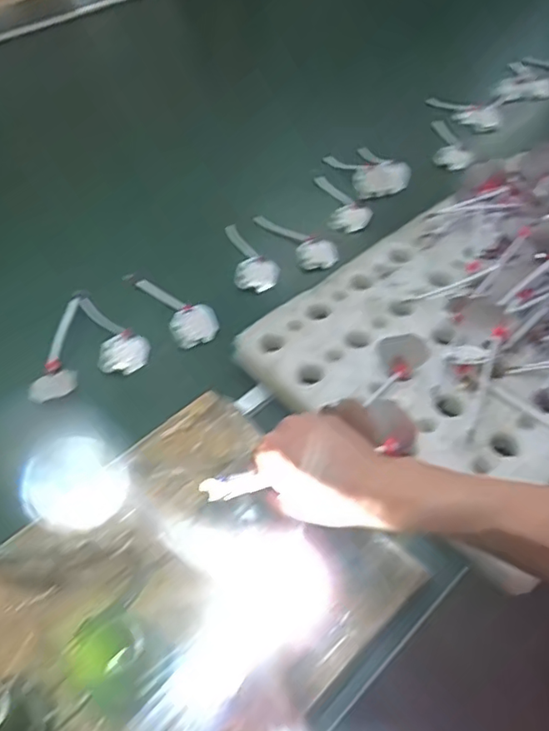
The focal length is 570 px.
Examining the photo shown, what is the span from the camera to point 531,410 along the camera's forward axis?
0.540 metres

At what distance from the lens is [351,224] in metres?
0.803

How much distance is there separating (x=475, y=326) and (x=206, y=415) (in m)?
0.292

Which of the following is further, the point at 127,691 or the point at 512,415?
the point at 512,415

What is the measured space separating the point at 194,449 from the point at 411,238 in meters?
0.372

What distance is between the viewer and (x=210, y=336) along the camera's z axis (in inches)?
27.08

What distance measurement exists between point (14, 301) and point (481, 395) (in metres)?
0.998

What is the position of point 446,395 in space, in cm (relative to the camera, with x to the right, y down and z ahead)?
(17.0, 2.9, 56.2)

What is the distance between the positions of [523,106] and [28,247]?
3.266ft

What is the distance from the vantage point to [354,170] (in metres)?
0.875

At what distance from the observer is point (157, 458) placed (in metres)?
0.549

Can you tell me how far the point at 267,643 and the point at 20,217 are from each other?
40.34 inches

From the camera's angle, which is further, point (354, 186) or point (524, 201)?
point (354, 186)

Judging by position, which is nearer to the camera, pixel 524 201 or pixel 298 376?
pixel 298 376

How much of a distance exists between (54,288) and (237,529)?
0.893 metres

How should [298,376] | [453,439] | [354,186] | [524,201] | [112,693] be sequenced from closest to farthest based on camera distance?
[112,693] → [453,439] → [298,376] → [524,201] → [354,186]

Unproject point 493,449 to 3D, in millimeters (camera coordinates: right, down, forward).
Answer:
(200, 76, 520)

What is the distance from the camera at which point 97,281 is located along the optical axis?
4.140ft

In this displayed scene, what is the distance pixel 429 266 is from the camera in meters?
0.705

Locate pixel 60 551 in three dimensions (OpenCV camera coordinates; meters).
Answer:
(-0.175, 0.152, 0.472)

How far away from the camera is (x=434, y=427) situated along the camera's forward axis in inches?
21.17

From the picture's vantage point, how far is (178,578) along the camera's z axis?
47.7cm

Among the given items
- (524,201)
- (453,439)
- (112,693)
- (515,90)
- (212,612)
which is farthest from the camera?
(515,90)
